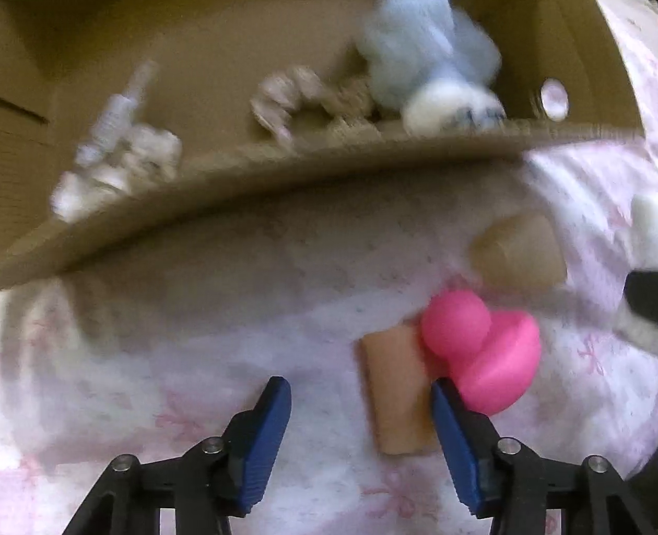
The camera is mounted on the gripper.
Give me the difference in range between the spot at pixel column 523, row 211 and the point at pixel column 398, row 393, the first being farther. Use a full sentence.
Depth-wise, the spot at pixel column 523, row 211 exceeds the point at pixel column 398, row 393 by 23 mm.
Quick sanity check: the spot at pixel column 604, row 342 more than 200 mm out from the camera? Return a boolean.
False
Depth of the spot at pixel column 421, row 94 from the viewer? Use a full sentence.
Relative to the camera, the spot at pixel column 421, row 94 sits at a depth of 110 mm.
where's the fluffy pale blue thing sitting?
It's in the cardboard box.
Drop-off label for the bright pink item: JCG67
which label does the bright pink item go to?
The bright pink item goes to JCG67.
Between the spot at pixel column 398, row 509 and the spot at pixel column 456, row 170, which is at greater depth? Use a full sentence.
Looking at the spot at pixel column 398, row 509 and the spot at pixel column 456, row 170, the one further back is the spot at pixel column 456, row 170.
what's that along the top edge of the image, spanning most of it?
an open cardboard box
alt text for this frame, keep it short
Gripper above small objects on floral cloth
